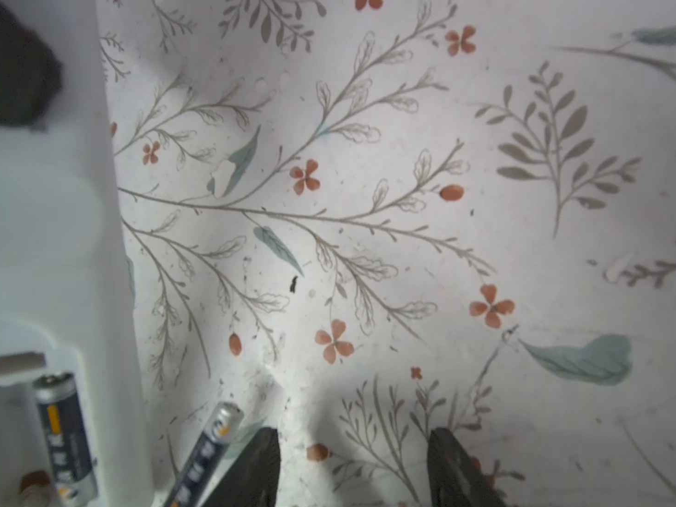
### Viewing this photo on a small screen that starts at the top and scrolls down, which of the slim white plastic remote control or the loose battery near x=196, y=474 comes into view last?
the loose battery

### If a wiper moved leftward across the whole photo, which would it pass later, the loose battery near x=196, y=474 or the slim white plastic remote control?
the slim white plastic remote control

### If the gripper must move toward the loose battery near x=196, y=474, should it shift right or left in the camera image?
left

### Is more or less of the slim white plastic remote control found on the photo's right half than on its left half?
less

